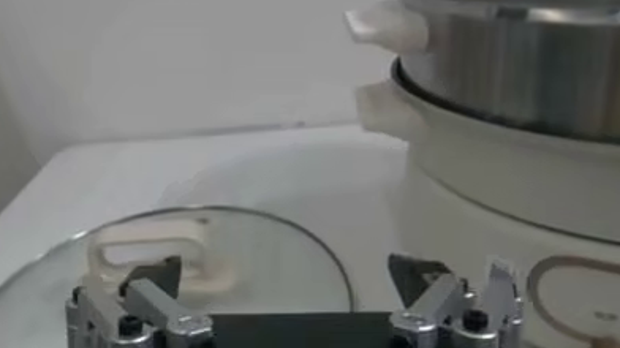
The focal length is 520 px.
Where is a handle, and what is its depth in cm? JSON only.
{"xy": [386, 26], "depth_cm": 32.1}
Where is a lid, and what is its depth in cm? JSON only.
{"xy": [263, 268], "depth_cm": 41.8}
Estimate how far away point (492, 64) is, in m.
0.271
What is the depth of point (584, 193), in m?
0.260
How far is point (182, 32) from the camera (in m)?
0.653
